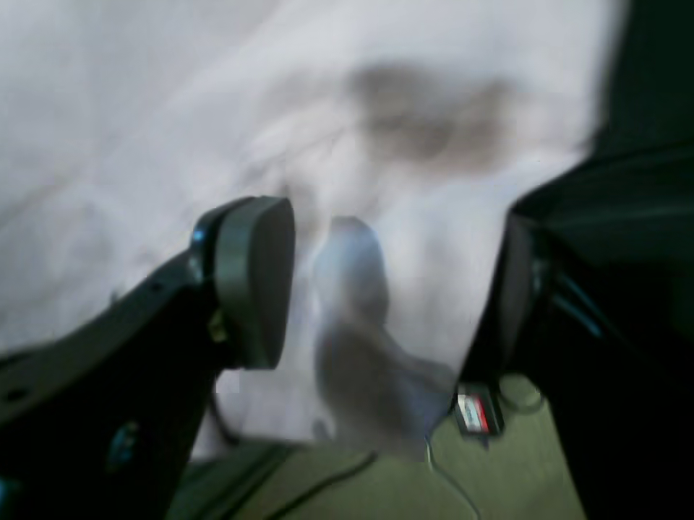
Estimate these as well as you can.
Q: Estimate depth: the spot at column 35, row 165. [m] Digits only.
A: 0.221
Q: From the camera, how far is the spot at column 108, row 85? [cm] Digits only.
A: 17.5
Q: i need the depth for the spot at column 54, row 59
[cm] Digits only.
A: 19.0
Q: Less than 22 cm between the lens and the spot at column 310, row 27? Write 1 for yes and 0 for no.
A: 1
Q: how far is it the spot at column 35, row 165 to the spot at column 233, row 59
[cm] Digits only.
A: 15.1
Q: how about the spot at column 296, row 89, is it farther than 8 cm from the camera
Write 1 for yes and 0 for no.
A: 1
